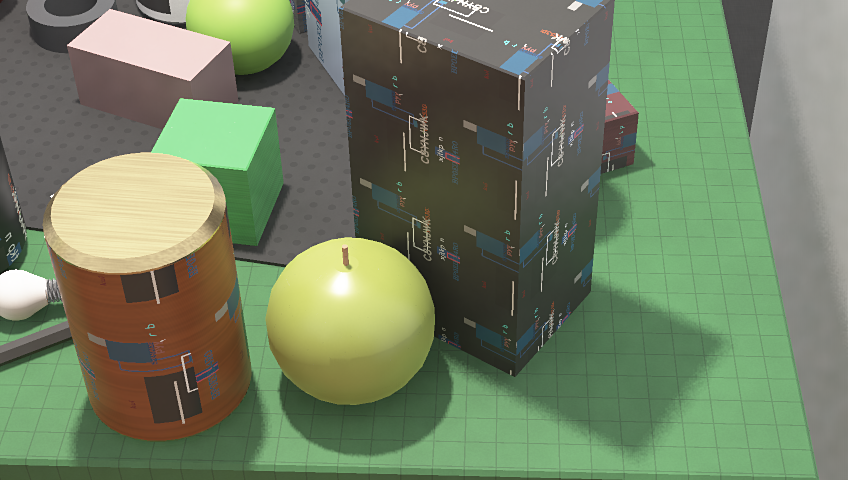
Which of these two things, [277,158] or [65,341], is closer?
[65,341]

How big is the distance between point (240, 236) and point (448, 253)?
0.136 metres

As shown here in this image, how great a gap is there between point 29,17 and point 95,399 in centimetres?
31.8

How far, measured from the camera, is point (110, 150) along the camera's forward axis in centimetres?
76.5

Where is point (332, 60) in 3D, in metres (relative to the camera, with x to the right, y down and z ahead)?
(-0.053, -0.103, 0.798)

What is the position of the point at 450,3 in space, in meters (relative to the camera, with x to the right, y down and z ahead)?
(0.011, -0.096, 0.564)

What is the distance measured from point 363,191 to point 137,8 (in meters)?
0.315

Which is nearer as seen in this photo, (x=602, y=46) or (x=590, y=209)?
(x=602, y=46)

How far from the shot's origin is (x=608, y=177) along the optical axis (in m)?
0.742

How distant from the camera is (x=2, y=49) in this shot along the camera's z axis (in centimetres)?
84.0

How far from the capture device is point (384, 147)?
59.8 cm

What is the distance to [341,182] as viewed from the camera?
74.0 centimetres

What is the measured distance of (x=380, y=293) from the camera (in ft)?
1.926

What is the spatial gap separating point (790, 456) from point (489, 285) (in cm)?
14.9

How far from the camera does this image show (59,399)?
0.633m

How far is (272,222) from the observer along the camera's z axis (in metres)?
0.717

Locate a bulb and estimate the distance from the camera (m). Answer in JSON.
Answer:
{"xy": [25, 294], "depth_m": 0.657}

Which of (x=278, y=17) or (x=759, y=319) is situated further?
(x=278, y=17)
